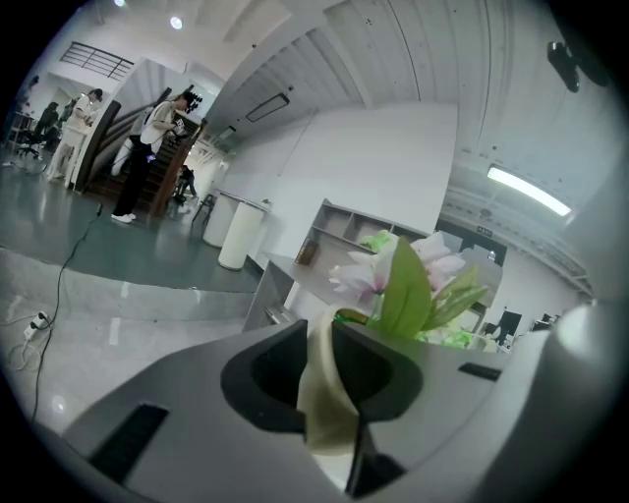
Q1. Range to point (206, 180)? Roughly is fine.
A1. 171 in

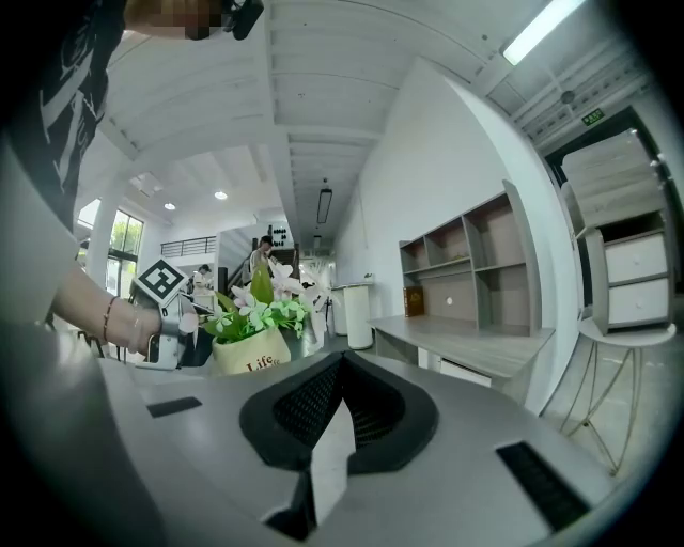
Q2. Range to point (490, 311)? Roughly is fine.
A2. 25 in

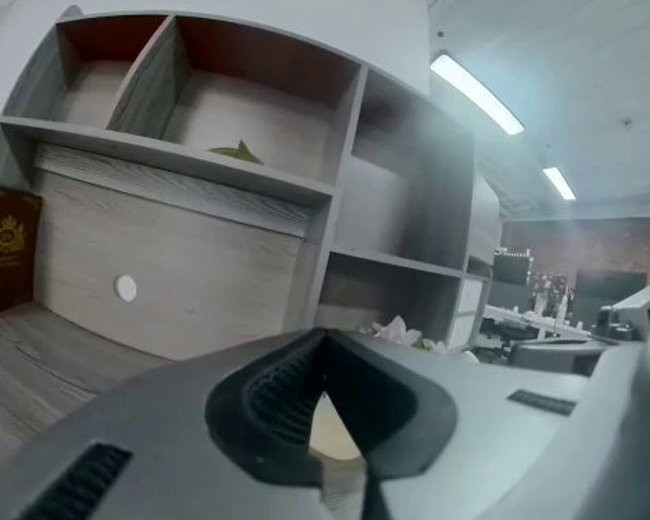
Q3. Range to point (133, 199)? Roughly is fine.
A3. 11 in

